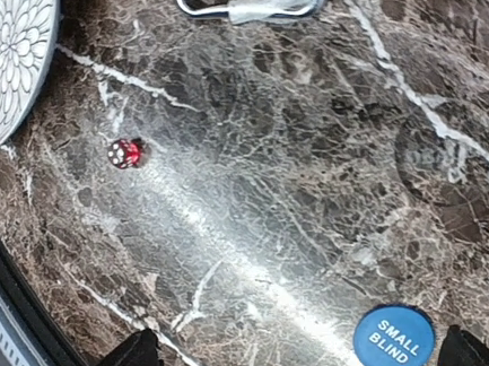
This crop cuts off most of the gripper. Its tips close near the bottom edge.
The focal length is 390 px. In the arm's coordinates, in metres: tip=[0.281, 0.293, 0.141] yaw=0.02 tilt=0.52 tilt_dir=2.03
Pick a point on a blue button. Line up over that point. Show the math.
Blue button: pixel (395, 334)
Spot straight below the gripper: (353, 254)
Error right in the picture: about 0.027 m
Error up in the picture: about -0.049 m
Picture right, in the arm's axes = (cos(yaw), sin(yaw)) = (cos(0.02), sin(0.02)) = (1.000, 0.020)
Picture up, in the arm's axes = (-sin(yaw), cos(yaw)) = (-0.020, 1.000)
Move = error right * picture right + error up * picture up = 0.027 * (1.000, 0.020) + (-0.049) * (-0.020, 1.000) = (0.028, -0.048) m
New position = tip + move = (0.281, 0.293) + (0.028, -0.048) = (0.309, 0.245) m
Distance to move = sqrt(0.028^2 + (-0.048)^2) = 0.056 m
Lined up before the move (within 0.02 m)? 0.056 >= 0.02, so no
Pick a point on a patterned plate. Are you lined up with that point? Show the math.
Patterned plate: pixel (1, 43)
Spot straight below the gripper: (353, 254)
Error right in the picture: about -0.332 m
Error up in the picture: about 0.172 m
Picture right, in the arm's axes = (cos(yaw), sin(yaw)) = (cos(0.02), sin(0.02)) = (1.000, 0.020)
Picture up, in the arm's axes = (-sin(yaw), cos(yaw)) = (-0.020, 1.000)
Move = error right * picture right + error up * picture up = -0.332 * (1.000, 0.020) + 0.172 * (-0.020, 1.000) = (-0.335, 0.165) m
New position = tip + move = (0.281, 0.293) + (-0.335, 0.165) = (-0.054, 0.458) m
Distance to move = sqrt((-0.335)^2 + 0.165^2) = 0.373 m
Lined up (within 0.02 m)? 0.373 >= 0.02, so no
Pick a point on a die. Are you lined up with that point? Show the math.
Die: pixel (124, 153)
Spot straight below the gripper: (353, 254)
Error right in the picture: about -0.149 m
Error up in the picture: about 0.060 m
Picture right, in the arm's axes = (cos(yaw), sin(yaw)) = (cos(0.02), sin(0.02)) = (1.000, 0.020)
Picture up, in the arm's axes = (-sin(yaw), cos(yaw)) = (-0.020, 1.000)
Move = error right * picture right + error up * picture up = -0.149 * (1.000, 0.020) + 0.060 * (-0.020, 1.000) = (-0.150, 0.057) m
New position = tip + move = (0.281, 0.293) + (-0.150, 0.057) = (0.131, 0.350) m
Distance to move = sqrt((-0.150)^2 + 0.057^2) = 0.160 m
Lined up (within 0.02 m)? 0.160 >= 0.02, so no
